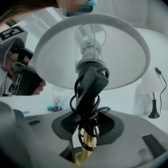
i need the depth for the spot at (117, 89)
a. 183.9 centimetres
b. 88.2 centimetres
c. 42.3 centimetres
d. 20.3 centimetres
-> c
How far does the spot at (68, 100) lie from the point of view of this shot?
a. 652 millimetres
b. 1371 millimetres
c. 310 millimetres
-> a
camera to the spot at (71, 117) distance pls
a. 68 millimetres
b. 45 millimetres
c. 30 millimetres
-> a
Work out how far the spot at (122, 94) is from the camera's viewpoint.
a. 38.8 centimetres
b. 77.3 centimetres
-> a
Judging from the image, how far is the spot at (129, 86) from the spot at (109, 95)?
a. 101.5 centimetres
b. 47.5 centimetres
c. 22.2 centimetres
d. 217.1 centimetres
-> c
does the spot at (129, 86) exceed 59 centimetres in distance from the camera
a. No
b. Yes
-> a
